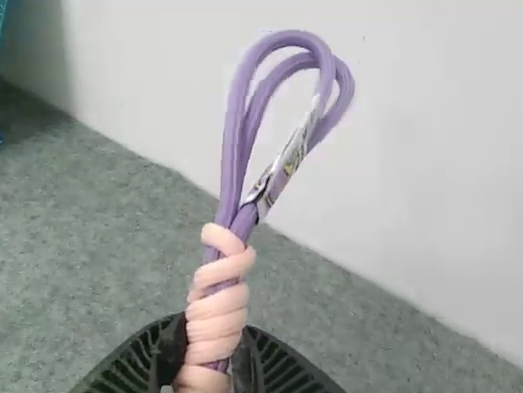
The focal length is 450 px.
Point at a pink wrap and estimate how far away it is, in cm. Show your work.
Position in the image: (215, 319)
Opposite edges: (187, 319), (243, 328)
Size in the image = sqrt((243 - 187)**2 + (328 - 319)**2) = 57 px
True size ~ 1.5 cm
Depth = focal length * true size / size in the image = 450 * 1.5 / 57 = 11.8 cm
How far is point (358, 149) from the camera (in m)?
0.326
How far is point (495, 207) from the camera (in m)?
0.306
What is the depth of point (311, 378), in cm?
9.8
